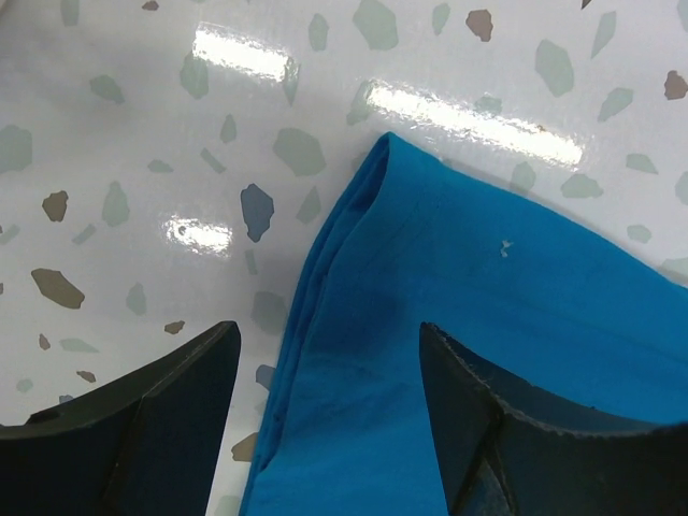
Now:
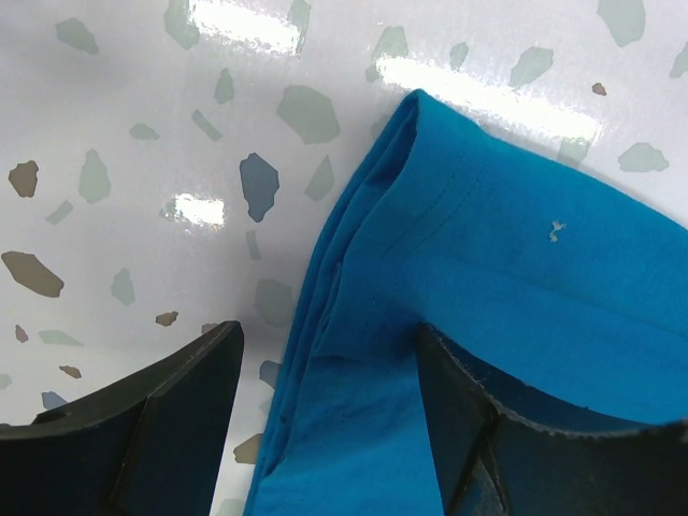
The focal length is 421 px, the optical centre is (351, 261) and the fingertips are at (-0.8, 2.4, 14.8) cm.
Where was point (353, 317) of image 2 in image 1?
[337, 324]
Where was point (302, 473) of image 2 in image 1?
[294, 468]
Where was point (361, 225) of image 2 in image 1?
[343, 244]
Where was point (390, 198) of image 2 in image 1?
[367, 221]
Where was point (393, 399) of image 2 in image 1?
[376, 398]
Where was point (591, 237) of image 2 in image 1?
[540, 253]
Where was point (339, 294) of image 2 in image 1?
[324, 303]
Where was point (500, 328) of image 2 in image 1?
[466, 333]
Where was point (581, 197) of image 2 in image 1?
[525, 219]
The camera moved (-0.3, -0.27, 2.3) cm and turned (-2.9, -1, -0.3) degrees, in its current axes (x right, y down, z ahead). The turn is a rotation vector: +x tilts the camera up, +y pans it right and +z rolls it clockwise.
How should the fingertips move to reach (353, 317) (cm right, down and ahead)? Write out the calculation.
Same point in image 1: (337, 324)
Lens distortion: small
Corrected for the turn = (337, 324) rotated by (2.9, 1, 0.3) degrees = (344, 302)
Shift in y = 302 − 317 = -15 px
Pixels from centre = 302 − 261 = 41 px
Depth = (focal length × move down − pixels from centre × move ahead) / shift = (421 × (-0.27) − 41 × 2.3) / (-15) = (-113.67 − 94.3) / (-15) = -207.97 / (-15) = 13.9 cm
Right of the camera = (x − centre x) × depth / focal length = (353 − 351) × 13.9 / 421 = 0.1 cm
Down from the camera = (y − centre y) × depth / focal length = (317 − 261) × 13.9 / 421 = 1.8 cm
Offset = (right, down, depth) − fingertips = (0.1, 1.8, 13.9) − (-0.8, 2.4, 14.8) = (0.9, -0.6, -0.9) cm
Between the fingers? maybe
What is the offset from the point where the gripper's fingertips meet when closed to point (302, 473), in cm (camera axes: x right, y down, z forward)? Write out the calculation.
Same point in image 1: (294, 468)
Lens distortion: small
Corrected for the turn = (294, 468) rotated by (2.9, 1, 0.3) degrees = (302, 441)
Shift in y = 441 − 473 = -32 px
Pixels from centre = 441 − 261 = 180 px
Depth = (focal length × move down − pixels from centre × move ahead) / shift = (421 × (-0.27) − 180 × 2.3) / (-32) = (-113.67 − 414) / (-32) = -527.67 / (-32) = 16.5 cm
Right of the camera = (x − centre x) × depth / focal length = (302 − 351) × 16.5 / 421 = -1.9 cm
Down from the camera = (y − centre y) × depth / focal length = (473 − 261) × 16.5 / 421 = 8.3 cm
Offset = (right, down, depth) − fingertips = (-1.9, 8.3, 16.5) − (-0.8, 2.4, 14.8) = (-1.1, 5.9, 1.7) cm
Between the fingers? no
